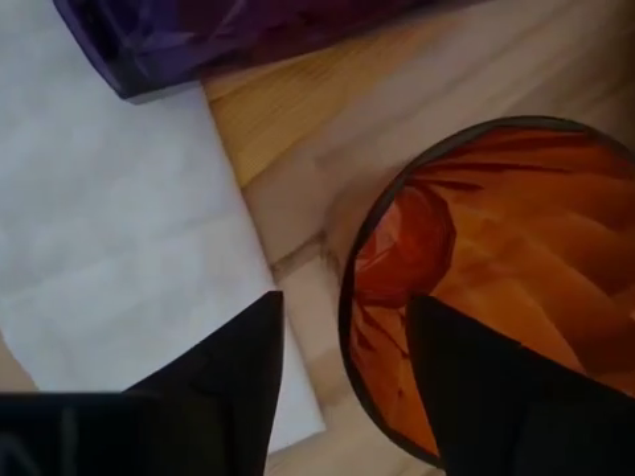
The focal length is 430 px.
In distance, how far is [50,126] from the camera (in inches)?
6.79

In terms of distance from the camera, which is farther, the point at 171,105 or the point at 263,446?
the point at 171,105

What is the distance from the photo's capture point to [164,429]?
1.46 inches

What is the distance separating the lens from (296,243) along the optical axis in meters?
0.21

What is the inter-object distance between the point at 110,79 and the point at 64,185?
0.07 m

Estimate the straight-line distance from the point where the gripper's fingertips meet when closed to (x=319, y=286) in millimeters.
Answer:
103

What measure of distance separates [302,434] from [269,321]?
0.16 meters

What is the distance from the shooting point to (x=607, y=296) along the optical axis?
11.6 centimetres

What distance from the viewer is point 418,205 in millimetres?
171

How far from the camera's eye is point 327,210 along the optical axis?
0.21 metres

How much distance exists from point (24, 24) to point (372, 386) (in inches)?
7.28

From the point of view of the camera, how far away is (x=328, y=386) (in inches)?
8.73

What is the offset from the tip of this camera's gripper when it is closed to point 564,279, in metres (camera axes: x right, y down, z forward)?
(0.063, -0.008, 0.016)

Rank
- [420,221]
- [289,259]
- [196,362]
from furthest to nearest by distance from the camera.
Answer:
[289,259]
[420,221]
[196,362]

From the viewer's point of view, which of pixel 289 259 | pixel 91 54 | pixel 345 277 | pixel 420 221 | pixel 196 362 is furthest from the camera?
pixel 289 259

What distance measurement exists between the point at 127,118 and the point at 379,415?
0.15 metres

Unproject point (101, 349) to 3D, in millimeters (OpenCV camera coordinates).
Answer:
(-100, 52, 195)

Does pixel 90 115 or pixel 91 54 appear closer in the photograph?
pixel 91 54

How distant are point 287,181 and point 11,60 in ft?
0.39

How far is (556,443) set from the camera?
53 millimetres

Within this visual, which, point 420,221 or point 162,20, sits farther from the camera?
point 420,221

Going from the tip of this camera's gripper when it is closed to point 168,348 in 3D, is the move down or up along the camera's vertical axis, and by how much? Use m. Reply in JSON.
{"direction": "down", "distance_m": 0.032}

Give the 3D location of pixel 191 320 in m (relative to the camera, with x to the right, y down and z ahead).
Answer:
(-0.059, 0.039, 0.199)

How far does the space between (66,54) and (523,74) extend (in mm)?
205

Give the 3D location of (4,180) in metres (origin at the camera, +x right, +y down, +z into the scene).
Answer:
(-0.128, -0.024, 0.172)

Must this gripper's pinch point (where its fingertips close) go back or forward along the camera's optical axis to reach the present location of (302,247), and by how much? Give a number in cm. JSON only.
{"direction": "forward", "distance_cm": 9.9}

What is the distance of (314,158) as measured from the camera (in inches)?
7.96
